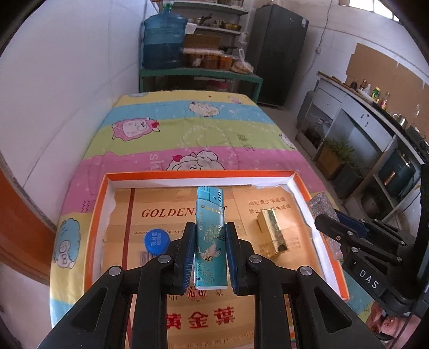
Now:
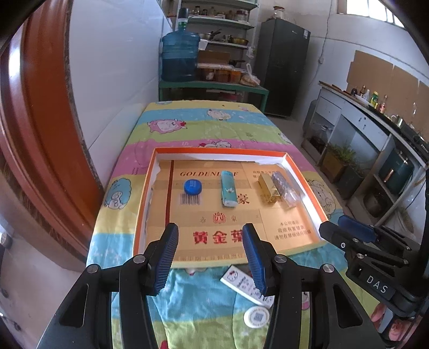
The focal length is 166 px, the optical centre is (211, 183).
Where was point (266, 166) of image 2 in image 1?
[266, 190]
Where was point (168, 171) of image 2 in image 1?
[126, 207]
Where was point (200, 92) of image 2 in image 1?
[187, 80]
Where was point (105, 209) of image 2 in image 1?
[55, 266]
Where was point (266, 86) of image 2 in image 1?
[259, 74]
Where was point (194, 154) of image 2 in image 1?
[162, 180]
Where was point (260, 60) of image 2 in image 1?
[253, 47]
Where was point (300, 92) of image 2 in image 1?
[294, 82]
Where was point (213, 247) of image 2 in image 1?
[189, 333]
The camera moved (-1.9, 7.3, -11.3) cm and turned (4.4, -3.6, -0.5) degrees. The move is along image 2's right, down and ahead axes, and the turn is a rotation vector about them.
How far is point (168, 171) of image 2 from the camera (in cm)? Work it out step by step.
In image 1: (126, 207)
Lens distortion: too large to triangulate
Depth by eye ≈ 32.2 cm
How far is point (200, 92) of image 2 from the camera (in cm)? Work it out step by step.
In image 1: (187, 80)
Lens distortion: too large to triangulate
Depth by eye ≈ 170.2 cm
